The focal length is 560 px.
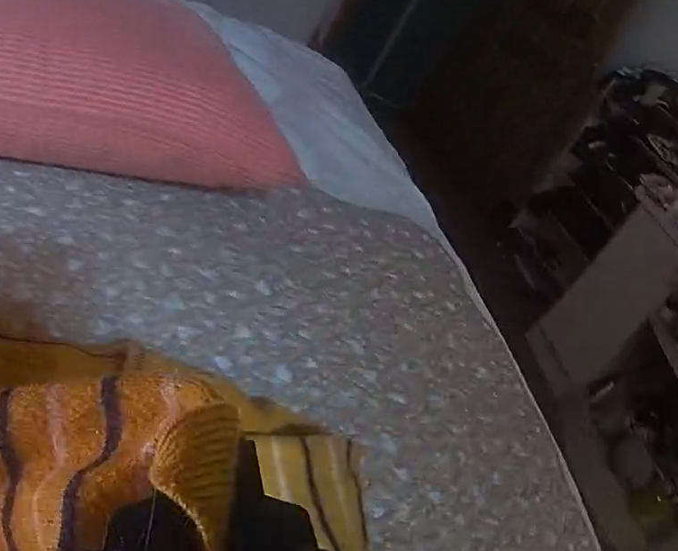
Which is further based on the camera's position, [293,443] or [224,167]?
[224,167]

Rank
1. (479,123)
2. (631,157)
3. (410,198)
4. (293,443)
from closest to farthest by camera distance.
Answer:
(293,443) < (410,198) < (631,157) < (479,123)

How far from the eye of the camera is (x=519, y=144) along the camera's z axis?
8.838 feet

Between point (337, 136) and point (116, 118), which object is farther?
point (337, 136)

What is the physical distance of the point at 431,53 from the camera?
3228mm

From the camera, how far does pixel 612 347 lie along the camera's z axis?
1763mm

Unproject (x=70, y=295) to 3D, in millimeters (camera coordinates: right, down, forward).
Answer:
(-188, 13, 363)

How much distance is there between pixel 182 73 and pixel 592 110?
228.7 centimetres

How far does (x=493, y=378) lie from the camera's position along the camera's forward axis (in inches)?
23.03

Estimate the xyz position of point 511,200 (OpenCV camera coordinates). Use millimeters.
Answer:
(868, -373, 2678)

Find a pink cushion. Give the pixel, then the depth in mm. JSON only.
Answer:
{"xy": [69, 87], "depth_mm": 395}

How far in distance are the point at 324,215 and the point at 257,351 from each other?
25.7cm

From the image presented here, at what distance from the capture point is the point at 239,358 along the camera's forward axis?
0.41m

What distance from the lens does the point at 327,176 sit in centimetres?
73.0

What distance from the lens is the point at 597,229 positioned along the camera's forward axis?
219.4cm

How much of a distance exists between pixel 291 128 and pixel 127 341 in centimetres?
51.7

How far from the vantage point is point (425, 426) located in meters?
0.47

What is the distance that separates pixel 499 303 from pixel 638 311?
675 millimetres
